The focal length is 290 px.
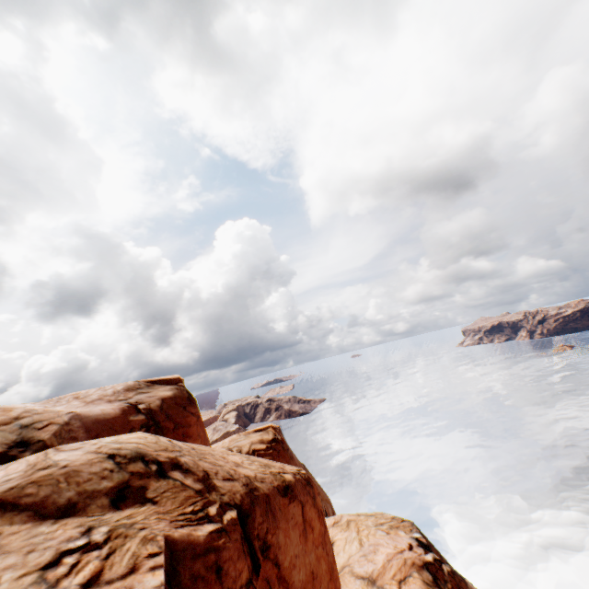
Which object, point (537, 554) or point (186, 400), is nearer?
point (186, 400)

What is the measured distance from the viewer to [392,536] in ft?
58.4

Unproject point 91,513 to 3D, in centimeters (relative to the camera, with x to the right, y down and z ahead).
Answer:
(-507, 549, 736)

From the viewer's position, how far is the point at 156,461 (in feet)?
32.2

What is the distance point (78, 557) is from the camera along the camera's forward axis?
5.94 meters

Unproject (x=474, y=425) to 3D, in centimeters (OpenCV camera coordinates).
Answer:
(4273, 3114, 6994)

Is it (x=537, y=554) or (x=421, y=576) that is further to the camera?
(x=537, y=554)

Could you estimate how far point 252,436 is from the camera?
35.1 meters

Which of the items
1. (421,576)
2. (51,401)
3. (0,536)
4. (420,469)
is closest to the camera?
(0,536)

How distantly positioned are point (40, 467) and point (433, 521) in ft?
166

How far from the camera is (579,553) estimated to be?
31.0 meters

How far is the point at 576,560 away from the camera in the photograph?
99.2 feet

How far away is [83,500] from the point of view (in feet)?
24.8

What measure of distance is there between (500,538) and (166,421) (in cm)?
4339

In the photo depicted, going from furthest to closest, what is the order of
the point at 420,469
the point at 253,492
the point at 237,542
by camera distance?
the point at 420,469, the point at 253,492, the point at 237,542

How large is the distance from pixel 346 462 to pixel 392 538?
56.6 m

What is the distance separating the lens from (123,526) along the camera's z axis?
707cm

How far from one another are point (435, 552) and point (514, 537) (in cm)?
2710

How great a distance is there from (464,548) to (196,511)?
43.2m

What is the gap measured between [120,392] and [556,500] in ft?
179

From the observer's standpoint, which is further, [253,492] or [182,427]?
[182,427]

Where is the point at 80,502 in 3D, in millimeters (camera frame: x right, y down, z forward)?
(-5458, 5293, 7512)

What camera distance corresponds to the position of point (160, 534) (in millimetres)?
6957
